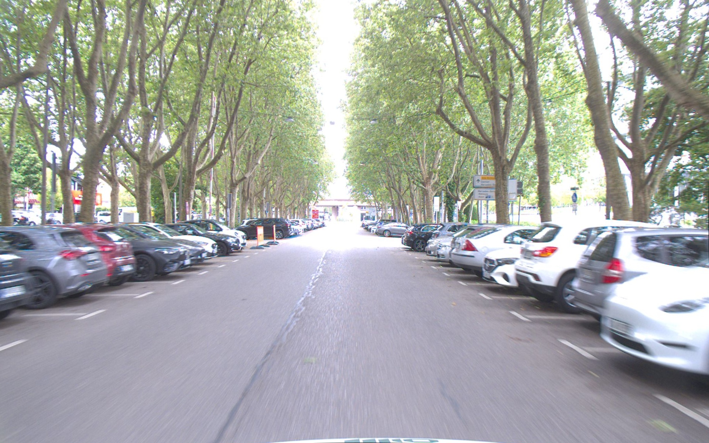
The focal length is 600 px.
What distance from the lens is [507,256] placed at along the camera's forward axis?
13.1 m

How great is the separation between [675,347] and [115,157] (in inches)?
1765

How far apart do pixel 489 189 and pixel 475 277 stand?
785 inches

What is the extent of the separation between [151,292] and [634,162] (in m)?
26.7

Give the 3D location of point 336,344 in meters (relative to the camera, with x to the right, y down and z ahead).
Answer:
(-0.28, 1.45, 7.12)

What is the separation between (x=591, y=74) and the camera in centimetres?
1736

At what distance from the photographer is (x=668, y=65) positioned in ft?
43.2

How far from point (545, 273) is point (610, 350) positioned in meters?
3.43

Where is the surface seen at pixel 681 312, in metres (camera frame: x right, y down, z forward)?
(3.00, 0.84, 5.58)

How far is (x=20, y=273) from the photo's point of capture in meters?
8.79

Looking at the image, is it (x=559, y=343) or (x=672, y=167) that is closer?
(x=559, y=343)

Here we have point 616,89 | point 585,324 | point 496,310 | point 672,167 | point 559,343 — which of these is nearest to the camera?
point 559,343

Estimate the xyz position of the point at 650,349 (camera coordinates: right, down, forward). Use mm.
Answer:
(2836, 1222, 5821)

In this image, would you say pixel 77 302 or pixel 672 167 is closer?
pixel 77 302

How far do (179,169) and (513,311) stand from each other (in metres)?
57.0

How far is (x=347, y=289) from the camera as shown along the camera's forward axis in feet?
42.1

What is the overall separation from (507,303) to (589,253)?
2405 mm

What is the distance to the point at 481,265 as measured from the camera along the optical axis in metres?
15.5

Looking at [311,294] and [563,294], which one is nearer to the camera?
[563,294]

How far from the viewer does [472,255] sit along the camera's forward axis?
50.8 feet

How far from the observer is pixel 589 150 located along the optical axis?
53834 millimetres

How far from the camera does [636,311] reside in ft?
19.9

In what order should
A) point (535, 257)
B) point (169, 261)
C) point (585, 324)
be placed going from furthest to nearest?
point (169, 261)
point (535, 257)
point (585, 324)
